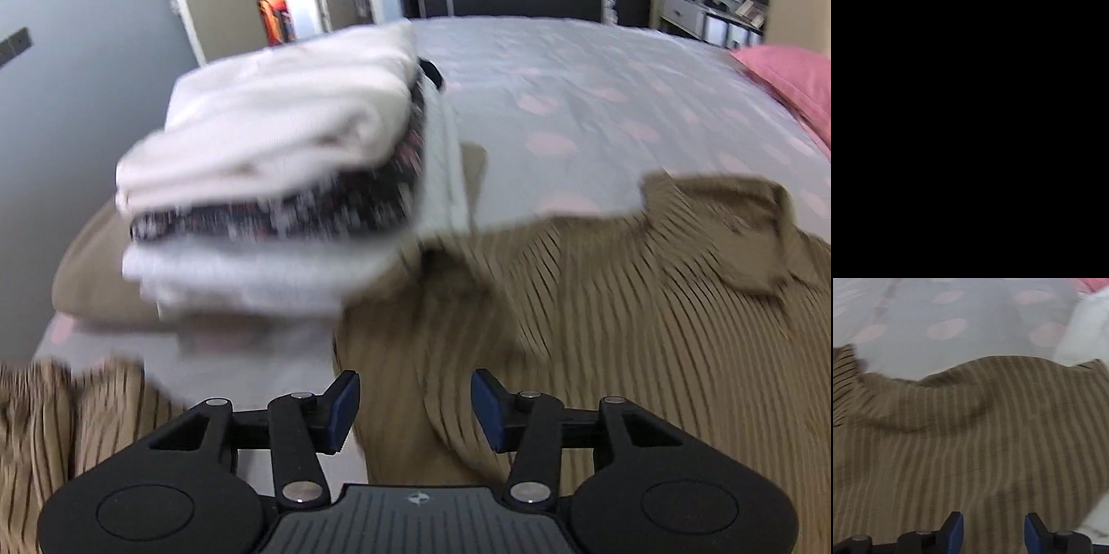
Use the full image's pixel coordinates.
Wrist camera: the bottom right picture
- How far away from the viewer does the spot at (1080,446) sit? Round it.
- The depth is 23 centimeters.
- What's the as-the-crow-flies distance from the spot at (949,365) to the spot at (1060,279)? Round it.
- About 36 centimeters, straight-line.
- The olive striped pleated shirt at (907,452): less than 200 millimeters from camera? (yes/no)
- No
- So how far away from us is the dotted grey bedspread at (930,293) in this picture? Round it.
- The depth is 63 centimeters.
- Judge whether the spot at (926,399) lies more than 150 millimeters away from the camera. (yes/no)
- Yes
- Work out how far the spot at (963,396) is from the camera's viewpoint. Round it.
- I'd estimate 32 centimeters.
